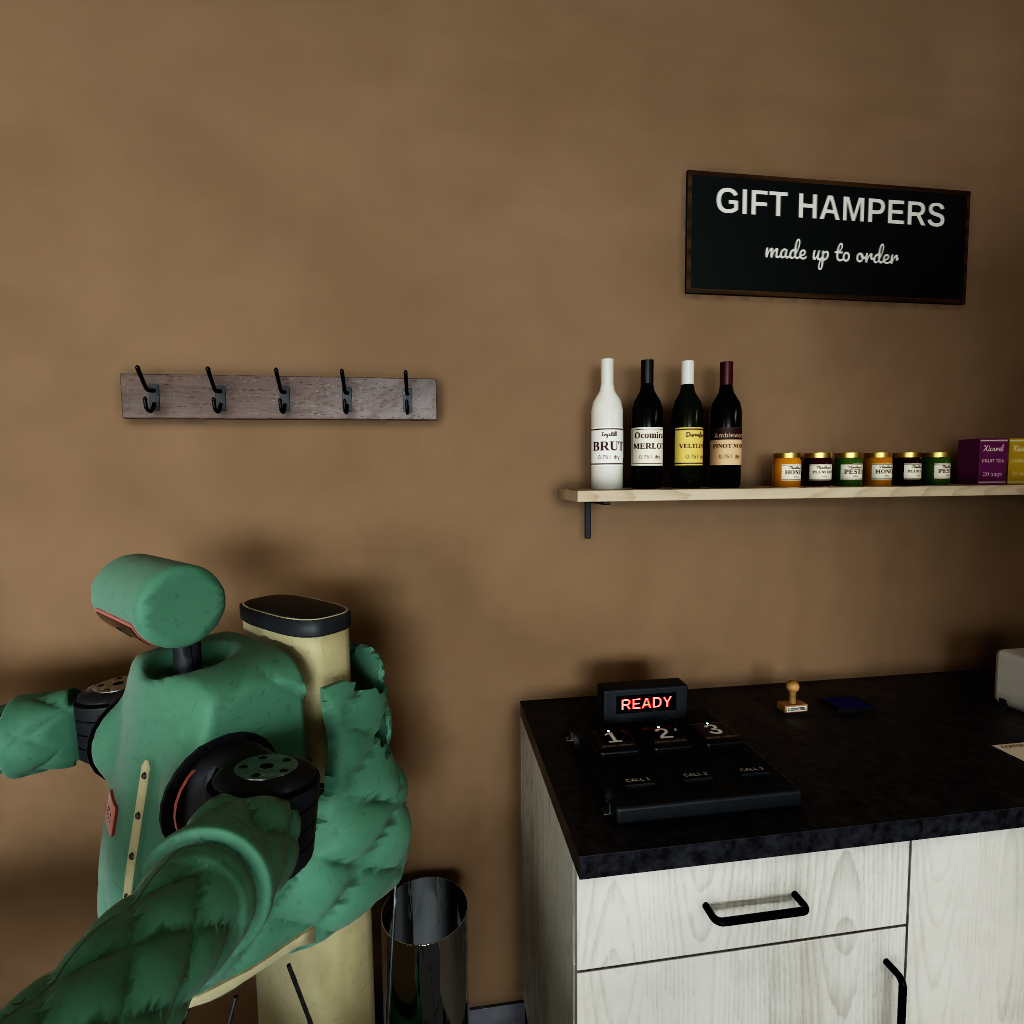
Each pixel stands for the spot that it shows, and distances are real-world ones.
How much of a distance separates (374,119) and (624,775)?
4.992ft

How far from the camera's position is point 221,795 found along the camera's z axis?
2.012ft

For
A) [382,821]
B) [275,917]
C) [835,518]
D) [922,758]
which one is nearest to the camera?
[275,917]

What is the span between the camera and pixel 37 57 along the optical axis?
3.775 feet

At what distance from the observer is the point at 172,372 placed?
4.032 ft

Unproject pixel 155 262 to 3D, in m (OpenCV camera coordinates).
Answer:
(-0.802, -0.561, 1.209)

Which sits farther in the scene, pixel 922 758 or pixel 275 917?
pixel 922 758

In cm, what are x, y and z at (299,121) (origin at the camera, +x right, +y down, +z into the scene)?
(-48.7, -89.5, 123.2)

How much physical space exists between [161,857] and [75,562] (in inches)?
38.42

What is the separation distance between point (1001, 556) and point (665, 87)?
160.8 centimetres

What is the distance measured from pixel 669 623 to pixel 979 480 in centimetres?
88.3

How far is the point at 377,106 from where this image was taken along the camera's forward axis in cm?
125.4

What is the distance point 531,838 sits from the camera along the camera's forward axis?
1.260m

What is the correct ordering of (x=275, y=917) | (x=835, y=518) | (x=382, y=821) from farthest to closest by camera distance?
(x=835, y=518)
(x=382, y=821)
(x=275, y=917)

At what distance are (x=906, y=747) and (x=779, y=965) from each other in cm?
52.3

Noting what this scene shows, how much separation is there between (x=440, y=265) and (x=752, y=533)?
1065 millimetres

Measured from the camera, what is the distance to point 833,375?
1.463 meters

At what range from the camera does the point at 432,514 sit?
4.377 ft

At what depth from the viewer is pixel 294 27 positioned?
1.218 m

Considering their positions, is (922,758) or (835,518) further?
(835,518)

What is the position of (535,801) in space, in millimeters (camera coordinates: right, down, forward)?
(52, 645, 1198)

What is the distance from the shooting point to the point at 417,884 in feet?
4.414
